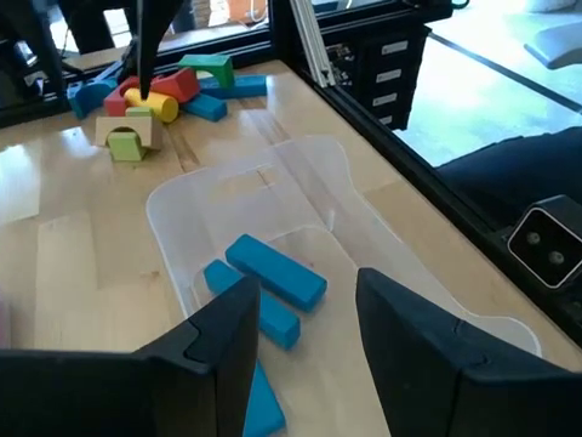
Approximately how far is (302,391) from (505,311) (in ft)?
0.488

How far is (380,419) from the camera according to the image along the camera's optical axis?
0.228 metres

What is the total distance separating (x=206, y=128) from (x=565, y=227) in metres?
0.343

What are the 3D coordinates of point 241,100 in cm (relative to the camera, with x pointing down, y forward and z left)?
(-14.6, 48.3, 6.2)

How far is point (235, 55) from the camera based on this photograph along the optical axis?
1.750 ft

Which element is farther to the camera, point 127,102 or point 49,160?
point 127,102

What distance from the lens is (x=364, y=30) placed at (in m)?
0.584

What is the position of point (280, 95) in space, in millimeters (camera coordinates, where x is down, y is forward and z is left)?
(-152, 487, 14)

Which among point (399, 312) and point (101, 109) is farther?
point (101, 109)

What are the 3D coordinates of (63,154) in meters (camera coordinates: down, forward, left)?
(-0.071, 0.414, 0.252)

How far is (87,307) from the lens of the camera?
27.9cm

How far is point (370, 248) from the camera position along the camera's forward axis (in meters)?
0.315

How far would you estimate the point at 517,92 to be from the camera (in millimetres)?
1894

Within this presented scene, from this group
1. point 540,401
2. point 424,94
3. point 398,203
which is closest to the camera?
point 540,401

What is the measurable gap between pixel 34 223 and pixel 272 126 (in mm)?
259

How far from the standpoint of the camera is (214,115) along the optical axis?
44.4 cm

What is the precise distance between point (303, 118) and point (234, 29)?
0.246 meters

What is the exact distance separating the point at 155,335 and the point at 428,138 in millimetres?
1593

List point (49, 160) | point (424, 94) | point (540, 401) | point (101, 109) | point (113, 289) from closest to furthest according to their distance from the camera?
point (540, 401) → point (113, 289) → point (49, 160) → point (101, 109) → point (424, 94)

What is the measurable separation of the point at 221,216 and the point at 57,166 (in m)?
0.204

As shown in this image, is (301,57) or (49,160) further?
(301,57)

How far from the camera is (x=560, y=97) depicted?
1.835 metres

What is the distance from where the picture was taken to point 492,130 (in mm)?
1688
